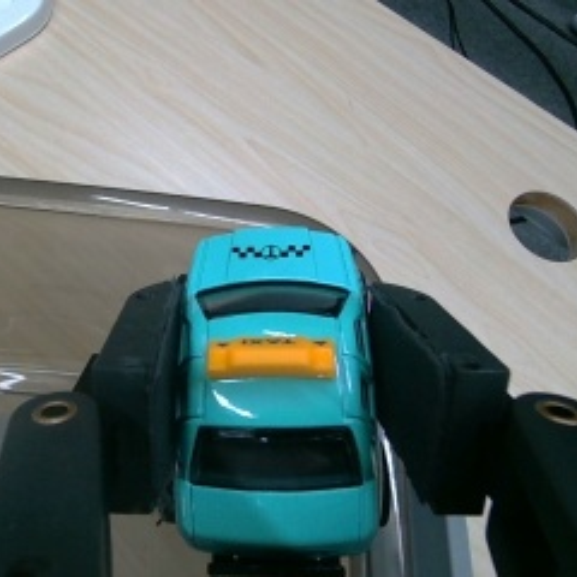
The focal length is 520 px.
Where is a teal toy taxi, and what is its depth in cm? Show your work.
Position in the image: (277, 477)
Opposite edges: (186, 391), (371, 391)
Span in the image = 371 - 186 = 185 px
Physical span ≈ 2.9 cm
Distance from the camera = focal length · physical span / span in the image = 520 · 2.9 / 185 = 8.2 cm
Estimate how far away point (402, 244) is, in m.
0.303
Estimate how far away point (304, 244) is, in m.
0.101
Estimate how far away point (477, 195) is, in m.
0.322
